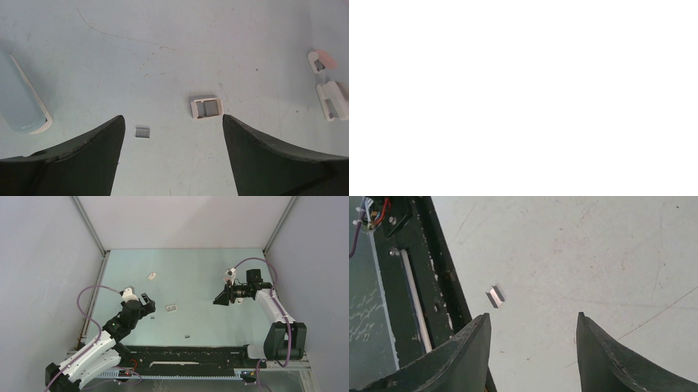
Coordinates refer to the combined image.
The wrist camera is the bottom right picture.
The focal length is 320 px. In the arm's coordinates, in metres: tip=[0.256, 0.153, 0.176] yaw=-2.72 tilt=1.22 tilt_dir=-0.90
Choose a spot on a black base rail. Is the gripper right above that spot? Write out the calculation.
Black base rail: at (434, 295)
Where the gripper would land: (638, 344)
Gap right in the image ≈ -0.282 m
Gap up in the image ≈ 0.082 m
Image right, in the arm's axes = (cos(yaw), sin(yaw)) = (cos(-2.72), sin(-2.72)) = (-0.912, -0.409)
Image up, in the arm's axes = (-sin(yaw), cos(yaw)) = (0.409, -0.912)
Move = gap right × image right + gap up × image up = -0.282 × (-0.912, -0.409) + 0.082 × (0.409, -0.912) = (0.291, 0.041) m
Target = tip + move = (0.256, 0.153) + (0.291, 0.041) = (0.547, 0.194) m
Distance to move = √(0.291² + 0.041²) = 0.294 m
Lined up (within 0.02 m)? 0.294 ≥ 0.02, so no
